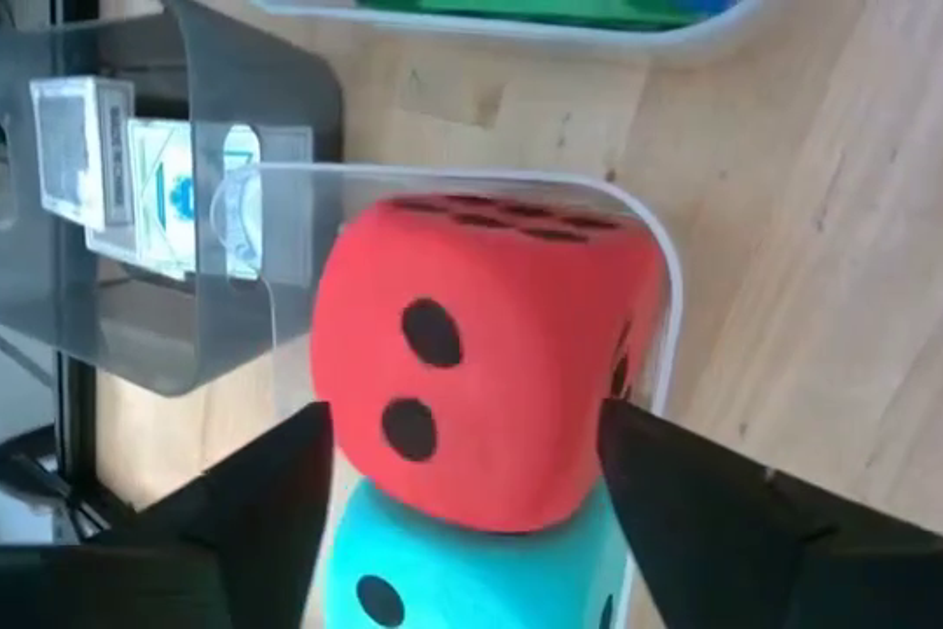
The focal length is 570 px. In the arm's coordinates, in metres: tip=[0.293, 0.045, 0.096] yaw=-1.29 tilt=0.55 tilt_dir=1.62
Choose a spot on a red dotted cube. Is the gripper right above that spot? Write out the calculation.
Red dotted cube: pixel (493, 378)
Spot straight below the gripper: (504, 384)
Error right in the picture: about -0.002 m
Error up in the picture: about 0.001 m
Picture right, in the arm's axes = (cos(yaw), sin(yaw)) = (cos(-1.29), sin(-1.29)) = (0.277, -0.961)
Picture up, in the arm's axes = (-sin(yaw), cos(yaw)) = (0.961, 0.277)
Move = error right * picture right + error up * picture up = -0.002 * (0.277, -0.961) + 0.001 * (0.961, 0.277) = (0.000, 0.002) m
Target = tip + move = (0.293, 0.045) + (0.000, 0.002) = (0.293, 0.047) m
Distance to move = sqrt(0.000^2 + 0.002^2) = 0.002 m
Lined up (within 0.02 m)? 0.002 < 0.02, so yes
